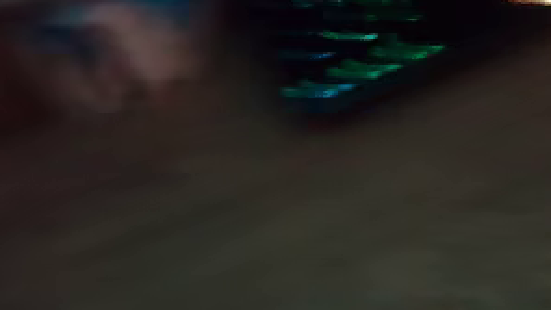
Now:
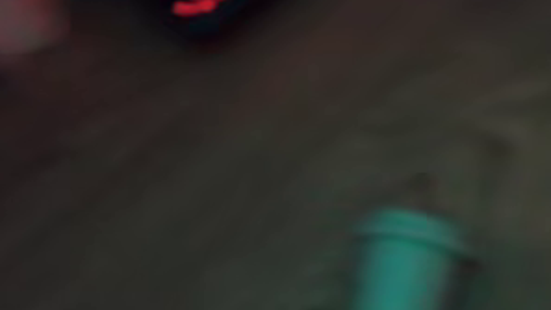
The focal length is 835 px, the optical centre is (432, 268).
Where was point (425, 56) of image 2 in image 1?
[498, 196]
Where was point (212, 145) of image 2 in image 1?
[288, 215]
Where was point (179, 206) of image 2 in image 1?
[242, 259]
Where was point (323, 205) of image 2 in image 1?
[370, 298]
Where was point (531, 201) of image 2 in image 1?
out of view
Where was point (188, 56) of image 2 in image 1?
[292, 131]
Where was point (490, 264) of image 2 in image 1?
out of view
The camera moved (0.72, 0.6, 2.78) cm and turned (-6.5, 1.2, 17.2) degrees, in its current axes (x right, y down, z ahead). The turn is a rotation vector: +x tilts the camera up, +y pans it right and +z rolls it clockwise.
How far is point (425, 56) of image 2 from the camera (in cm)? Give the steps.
Same point in image 1: (498, 196)
Lens distortion: small
Corrected for the turn = (498, 196) rotated by (6.5, -1.2, -17.2) degrees = (443, 87)
Parallax in y = 87 − 56 = 31 px
Pixels from centre = 87 − 268 = -181 px
Depth = (focal length × move down − pixels from centre × move ahead) ÷ parallax = (835 × 0.6 − (-181) × 2.78) ÷ 31 = (501 − (-503.18)) ÷ 31 = 1004.18 ÷ 31 = 32.4 cm
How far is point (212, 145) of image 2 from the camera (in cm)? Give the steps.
Same point in image 1: (288, 215)
Lens distortion: small
Corrected for the turn = (288, 215) rotated by (6.5, -1.2, -17.2) degrees = (245, 168)
Parallax in x = 245 − 212 = 33 px
Pixels from centre = 245 − 432 = -187 px
Depth = (focal length × move right − pixels from centre × move ahead) ÷ parallax = (835 × 0.72 − (-187) × 2.78) ÷ 33 = (601.2 − (-519.86)) ÷ 33 = 1121.06 ÷ 33 = 34.0 cm
